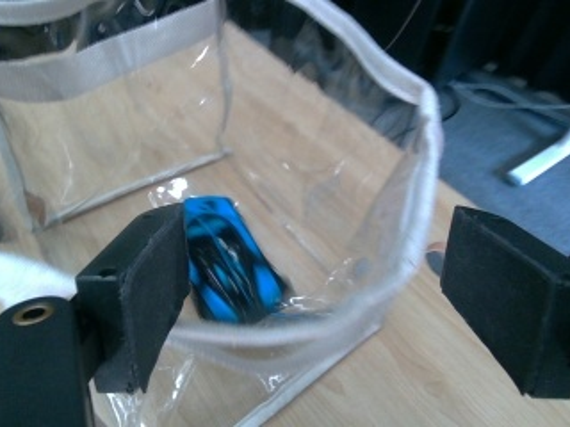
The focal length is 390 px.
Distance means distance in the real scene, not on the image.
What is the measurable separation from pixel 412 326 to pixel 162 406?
0.646 ft

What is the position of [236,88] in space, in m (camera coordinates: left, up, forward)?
(0.067, 0.172, 0.528)

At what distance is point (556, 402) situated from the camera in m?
0.285

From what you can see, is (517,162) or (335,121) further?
(517,162)

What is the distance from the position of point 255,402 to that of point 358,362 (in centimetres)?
8.2

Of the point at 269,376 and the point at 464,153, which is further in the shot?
the point at 464,153

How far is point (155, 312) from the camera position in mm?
80

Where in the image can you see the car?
[225,262]

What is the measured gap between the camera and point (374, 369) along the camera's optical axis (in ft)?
0.945

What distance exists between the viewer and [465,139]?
1584mm

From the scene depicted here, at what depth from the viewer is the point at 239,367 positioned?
270mm

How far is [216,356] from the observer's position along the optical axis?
0.901 feet

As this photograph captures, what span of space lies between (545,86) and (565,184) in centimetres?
61.9

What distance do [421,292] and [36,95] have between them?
12.58 inches

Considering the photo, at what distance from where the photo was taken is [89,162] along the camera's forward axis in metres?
0.401

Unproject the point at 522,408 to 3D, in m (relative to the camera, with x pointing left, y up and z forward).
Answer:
(-0.171, -0.141, 0.280)

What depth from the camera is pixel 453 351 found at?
304 mm

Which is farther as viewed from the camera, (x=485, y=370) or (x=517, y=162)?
(x=517, y=162)
